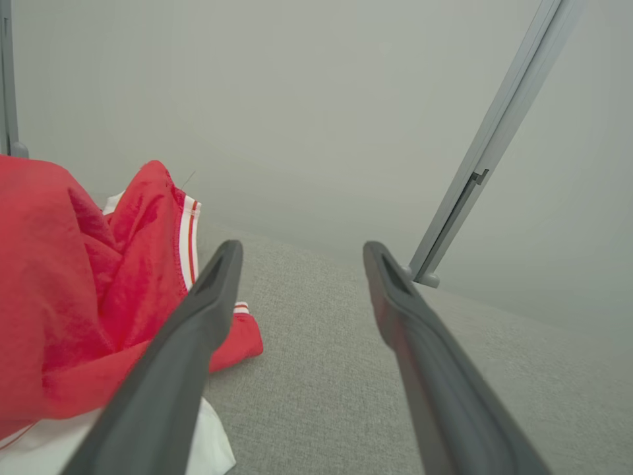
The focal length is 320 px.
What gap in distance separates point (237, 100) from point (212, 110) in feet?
0.184

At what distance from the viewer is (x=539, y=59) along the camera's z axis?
54.6 cm

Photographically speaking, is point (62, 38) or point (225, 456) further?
point (62, 38)

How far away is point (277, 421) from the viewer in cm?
21.9

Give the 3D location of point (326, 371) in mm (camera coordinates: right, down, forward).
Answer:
(8, 109, 265)

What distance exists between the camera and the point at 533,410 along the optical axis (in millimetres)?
291

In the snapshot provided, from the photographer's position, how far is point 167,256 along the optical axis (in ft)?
0.873

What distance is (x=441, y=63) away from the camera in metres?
0.563

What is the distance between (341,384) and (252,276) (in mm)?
149

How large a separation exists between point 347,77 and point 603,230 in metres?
0.619

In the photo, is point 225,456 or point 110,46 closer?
point 225,456

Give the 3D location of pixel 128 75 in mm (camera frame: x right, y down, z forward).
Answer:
(-378, -326, 626)

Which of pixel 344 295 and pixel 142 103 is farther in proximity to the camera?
pixel 142 103

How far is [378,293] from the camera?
0.087 m

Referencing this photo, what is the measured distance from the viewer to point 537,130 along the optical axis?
59.5 cm

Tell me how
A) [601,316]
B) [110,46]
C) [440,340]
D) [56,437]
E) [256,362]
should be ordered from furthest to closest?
[601,316] > [110,46] > [256,362] > [56,437] > [440,340]

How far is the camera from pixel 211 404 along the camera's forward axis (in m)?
0.217

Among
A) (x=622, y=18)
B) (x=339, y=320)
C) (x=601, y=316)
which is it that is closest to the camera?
(x=339, y=320)

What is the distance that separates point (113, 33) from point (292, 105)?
37.4 cm

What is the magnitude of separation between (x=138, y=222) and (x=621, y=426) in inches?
19.30

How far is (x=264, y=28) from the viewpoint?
1.857 ft

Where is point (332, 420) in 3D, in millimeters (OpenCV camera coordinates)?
(12, 130, 231)
